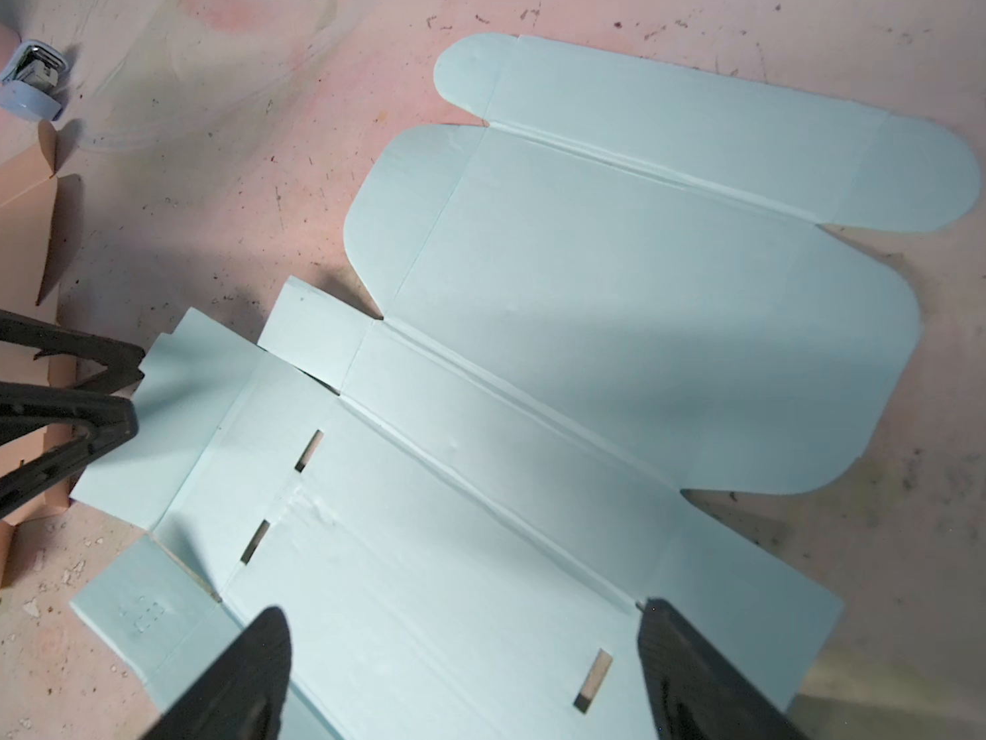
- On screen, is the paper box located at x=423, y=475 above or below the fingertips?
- Above.
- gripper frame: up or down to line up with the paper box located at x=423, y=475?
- Down.
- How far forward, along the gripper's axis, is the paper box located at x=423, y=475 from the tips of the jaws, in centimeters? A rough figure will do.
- About 9 centimeters.
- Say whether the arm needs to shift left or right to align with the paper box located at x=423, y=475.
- Left.
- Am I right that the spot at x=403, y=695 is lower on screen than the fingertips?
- Yes.
